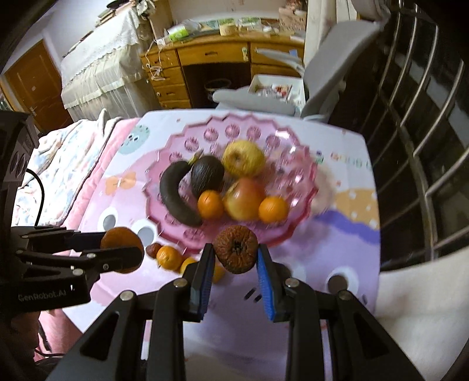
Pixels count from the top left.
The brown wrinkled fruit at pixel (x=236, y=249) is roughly 2.8 centimeters across.
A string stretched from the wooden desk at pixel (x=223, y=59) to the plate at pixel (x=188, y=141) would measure 93.7 centimeters.
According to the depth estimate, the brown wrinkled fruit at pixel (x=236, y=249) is 11.1 centimeters from the camera.
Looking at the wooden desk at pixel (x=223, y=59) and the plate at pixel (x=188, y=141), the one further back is the wooden desk.
